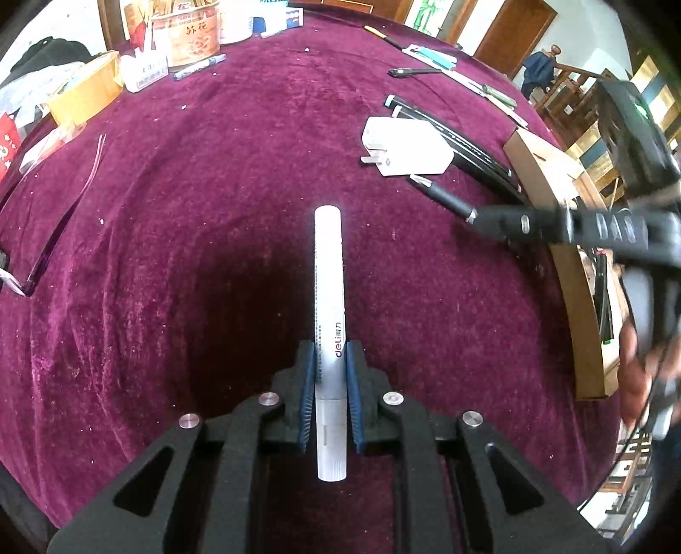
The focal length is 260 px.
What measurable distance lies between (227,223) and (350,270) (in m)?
0.076

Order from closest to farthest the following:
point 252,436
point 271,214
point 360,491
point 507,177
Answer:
point 252,436 < point 360,491 < point 271,214 < point 507,177

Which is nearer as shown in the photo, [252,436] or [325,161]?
[252,436]

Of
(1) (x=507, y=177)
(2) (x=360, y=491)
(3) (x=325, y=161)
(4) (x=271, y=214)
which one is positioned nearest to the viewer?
(2) (x=360, y=491)

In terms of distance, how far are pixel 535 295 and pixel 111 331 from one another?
30.4cm

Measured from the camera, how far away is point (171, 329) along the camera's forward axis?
0.118m

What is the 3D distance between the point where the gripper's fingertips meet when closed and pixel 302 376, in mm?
39

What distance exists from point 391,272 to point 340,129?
0.127 m

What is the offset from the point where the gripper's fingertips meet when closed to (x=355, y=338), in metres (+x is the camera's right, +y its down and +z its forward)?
(0.015, -0.004, 0.004)

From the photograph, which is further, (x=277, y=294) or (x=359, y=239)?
(x=359, y=239)

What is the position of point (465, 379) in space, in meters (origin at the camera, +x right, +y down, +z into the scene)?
(0.085, 0.061, 0.137)

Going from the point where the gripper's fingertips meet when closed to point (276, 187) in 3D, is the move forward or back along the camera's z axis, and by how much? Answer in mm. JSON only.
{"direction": "forward", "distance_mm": 28}

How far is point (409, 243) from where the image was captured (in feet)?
0.530

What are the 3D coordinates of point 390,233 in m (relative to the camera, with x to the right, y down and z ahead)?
(0.040, -0.030, 0.161)

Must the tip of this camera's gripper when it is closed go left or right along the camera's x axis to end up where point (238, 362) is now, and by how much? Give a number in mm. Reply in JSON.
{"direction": "left", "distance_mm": 44}

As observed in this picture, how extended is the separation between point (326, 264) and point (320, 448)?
0.298 ft

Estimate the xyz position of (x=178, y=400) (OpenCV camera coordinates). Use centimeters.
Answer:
(-7.4, 6.1, 10.6)

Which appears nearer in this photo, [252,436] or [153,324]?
[252,436]

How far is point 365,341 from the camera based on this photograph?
0.444 ft

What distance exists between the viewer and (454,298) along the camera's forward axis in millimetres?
155

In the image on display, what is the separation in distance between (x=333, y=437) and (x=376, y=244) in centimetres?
11.0

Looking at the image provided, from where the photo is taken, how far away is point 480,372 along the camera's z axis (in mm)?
140

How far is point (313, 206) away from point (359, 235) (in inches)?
1.31

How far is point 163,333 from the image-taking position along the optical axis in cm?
11.6

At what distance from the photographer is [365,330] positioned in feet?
0.451

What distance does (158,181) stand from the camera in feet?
0.475

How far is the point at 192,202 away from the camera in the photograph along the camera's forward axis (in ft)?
0.473
